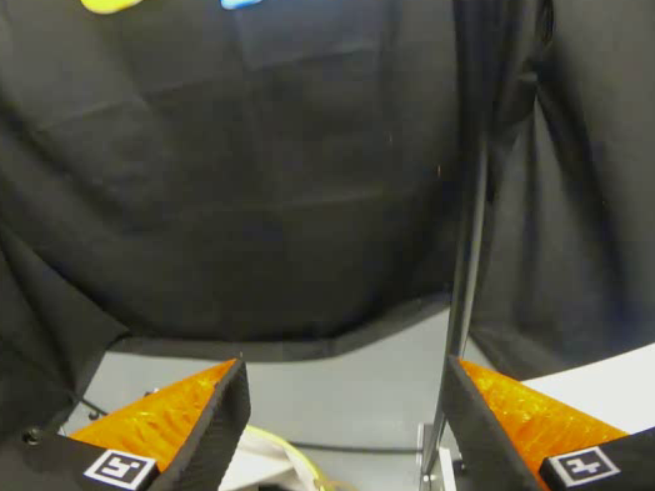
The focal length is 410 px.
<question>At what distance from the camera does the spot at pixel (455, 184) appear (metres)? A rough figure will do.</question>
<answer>0.99 m.</answer>
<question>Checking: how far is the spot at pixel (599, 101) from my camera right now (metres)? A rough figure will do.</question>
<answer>0.58 m.</answer>
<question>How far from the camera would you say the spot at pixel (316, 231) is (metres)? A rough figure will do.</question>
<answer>0.98 m.</answer>
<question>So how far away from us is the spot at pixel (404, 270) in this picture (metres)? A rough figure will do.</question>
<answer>1.15 m.</answer>
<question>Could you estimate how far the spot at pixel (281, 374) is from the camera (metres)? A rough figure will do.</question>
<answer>1.12 m.</answer>
